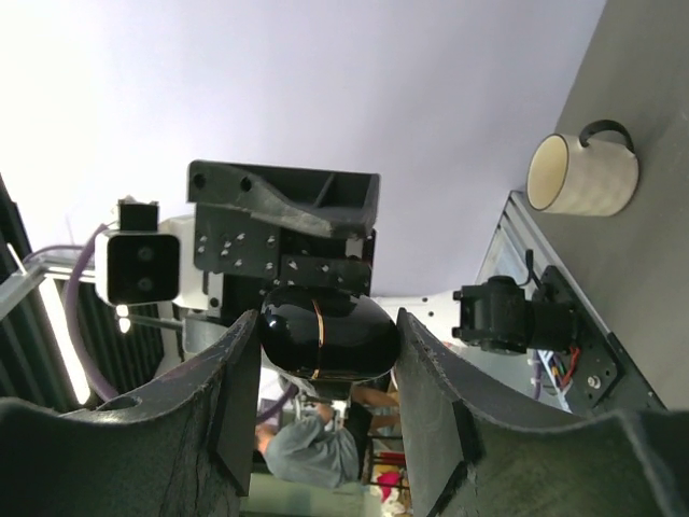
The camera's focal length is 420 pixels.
For this image, determine the depth of pixel x=162, y=156.
Around 73.3 cm
Pixel x=162, y=156 and pixel x=279, y=334: distance?
Around 70.7 cm
I need the depth offset of pixel x=553, y=168 relative to pixel x=687, y=115, please.
Around 8.6 cm
Which is nearer to the camera, would you say: pixel x=279, y=334 or pixel x=143, y=22?
Pixel x=279, y=334
What depth does the camera see pixel x=509, y=77 at?
Around 64.7 cm
what depth is pixel x=398, y=277 at
Around 89.0 cm
Between pixel x=687, y=115 and pixel x=509, y=77, how far is it?
Around 29.5 cm
